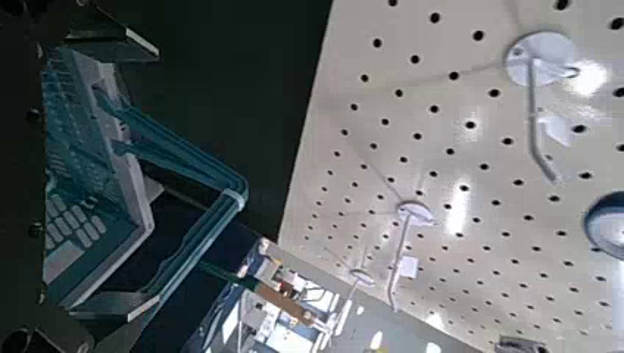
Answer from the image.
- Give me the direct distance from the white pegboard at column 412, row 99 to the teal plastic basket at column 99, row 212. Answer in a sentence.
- Going straight from the white pegboard at column 412, row 99 to the teal plastic basket at column 99, row 212 covers 33.2 cm.
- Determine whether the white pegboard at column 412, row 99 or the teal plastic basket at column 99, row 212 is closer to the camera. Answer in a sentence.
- The white pegboard at column 412, row 99 and the teal plastic basket at column 99, row 212 differ in depth, and the closer of them is the white pegboard.
